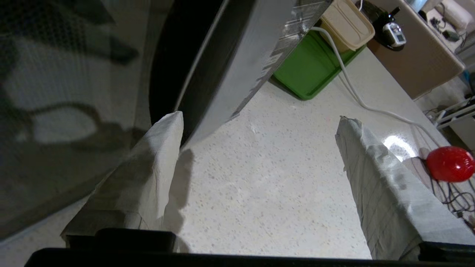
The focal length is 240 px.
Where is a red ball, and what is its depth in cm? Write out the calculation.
Pixel: (451, 162)
Endpoints: (450, 146), (450, 181)
Span in the image = 181 - 146 = 35 px
True span ~ 6.7 cm
Depth = focal length * true span / span in the image = 240 * 6.7 / 35 = 45.9 cm
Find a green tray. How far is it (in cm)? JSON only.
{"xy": [309, 69], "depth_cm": 43.9}
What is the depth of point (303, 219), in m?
0.318
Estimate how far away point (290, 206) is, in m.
0.318
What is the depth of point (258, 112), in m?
0.366
